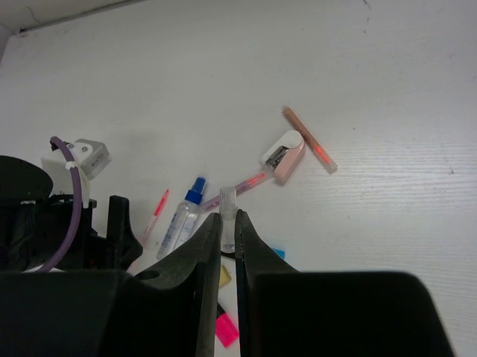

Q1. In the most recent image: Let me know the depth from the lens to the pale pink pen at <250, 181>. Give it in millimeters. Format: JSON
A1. {"result_mm": 413}

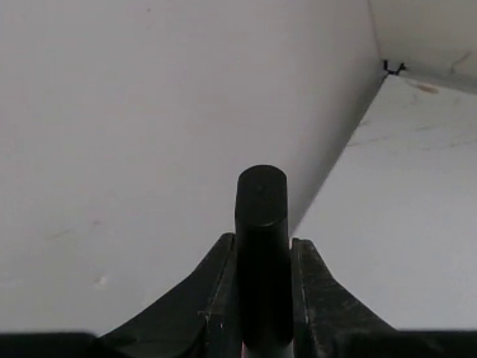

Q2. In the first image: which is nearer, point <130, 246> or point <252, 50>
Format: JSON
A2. {"result": "point <130, 246>"}

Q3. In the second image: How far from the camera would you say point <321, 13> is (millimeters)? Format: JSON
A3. {"result_mm": 551}

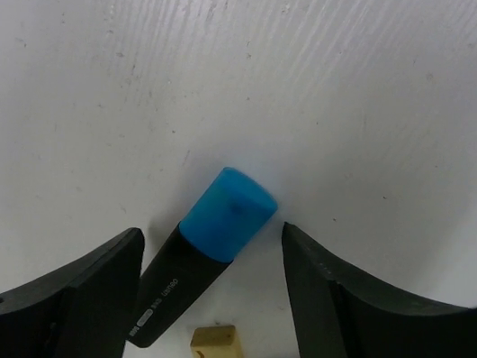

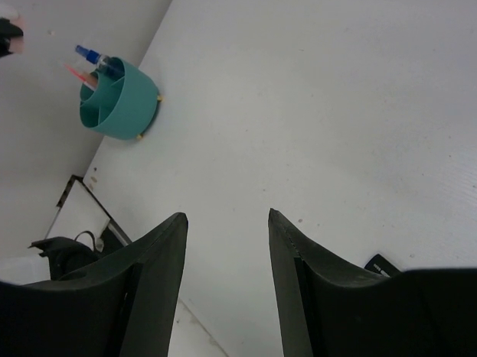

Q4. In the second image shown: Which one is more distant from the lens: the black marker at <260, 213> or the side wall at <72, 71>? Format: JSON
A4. {"result": "side wall"}

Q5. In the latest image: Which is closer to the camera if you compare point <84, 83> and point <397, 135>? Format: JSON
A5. {"result": "point <397, 135>"}

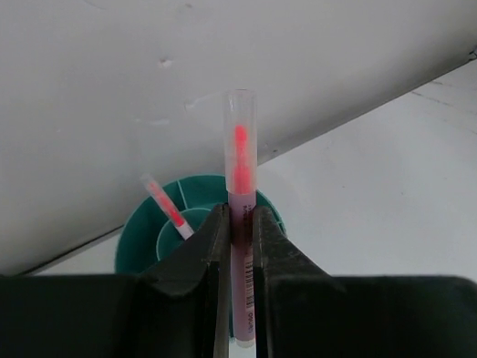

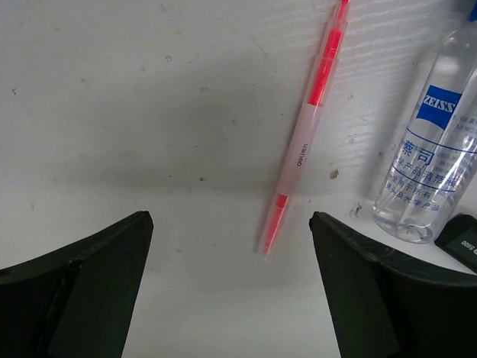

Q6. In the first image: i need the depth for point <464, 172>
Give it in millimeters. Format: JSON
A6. {"result_mm": 337}

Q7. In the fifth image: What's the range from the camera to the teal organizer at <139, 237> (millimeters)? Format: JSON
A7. {"result_mm": 329}

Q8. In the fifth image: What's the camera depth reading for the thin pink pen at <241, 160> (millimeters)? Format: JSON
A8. {"result_mm": 136}

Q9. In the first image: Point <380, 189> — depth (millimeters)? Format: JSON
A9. {"result_mm": 360}

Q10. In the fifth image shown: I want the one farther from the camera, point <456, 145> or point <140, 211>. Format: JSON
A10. {"result": "point <456, 145>"}

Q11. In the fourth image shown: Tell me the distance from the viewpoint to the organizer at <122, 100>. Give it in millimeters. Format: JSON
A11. {"result_mm": 529}

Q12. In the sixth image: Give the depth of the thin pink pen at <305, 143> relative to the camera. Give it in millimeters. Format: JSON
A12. {"result_mm": 145}

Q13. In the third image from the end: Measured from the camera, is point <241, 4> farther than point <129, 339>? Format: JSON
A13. {"result": true}

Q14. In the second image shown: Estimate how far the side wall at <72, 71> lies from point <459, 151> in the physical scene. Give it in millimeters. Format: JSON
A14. {"result_mm": 429}

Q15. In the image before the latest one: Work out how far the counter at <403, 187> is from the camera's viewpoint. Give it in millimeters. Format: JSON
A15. {"result_mm": 412}

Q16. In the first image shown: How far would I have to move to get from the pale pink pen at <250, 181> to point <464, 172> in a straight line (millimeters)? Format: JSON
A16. {"result_mm": 257}

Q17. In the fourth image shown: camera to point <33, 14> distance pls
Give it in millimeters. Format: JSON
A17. {"result_mm": 561}

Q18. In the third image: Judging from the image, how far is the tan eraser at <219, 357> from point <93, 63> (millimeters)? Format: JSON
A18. {"result_mm": 142}

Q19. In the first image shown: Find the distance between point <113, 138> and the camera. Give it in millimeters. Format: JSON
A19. {"result_mm": 526}

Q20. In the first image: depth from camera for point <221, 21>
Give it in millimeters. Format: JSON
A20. {"result_mm": 524}

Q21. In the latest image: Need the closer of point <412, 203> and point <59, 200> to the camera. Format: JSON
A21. {"result": "point <412, 203>"}

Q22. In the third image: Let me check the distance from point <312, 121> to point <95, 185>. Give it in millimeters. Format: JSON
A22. {"result_mm": 95}

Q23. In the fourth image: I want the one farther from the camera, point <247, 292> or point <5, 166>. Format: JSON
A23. {"result": "point <5, 166>"}

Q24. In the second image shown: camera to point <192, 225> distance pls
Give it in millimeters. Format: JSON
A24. {"result_mm": 475}

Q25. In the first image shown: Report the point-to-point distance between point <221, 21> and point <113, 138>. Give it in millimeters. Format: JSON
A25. {"result_mm": 286}

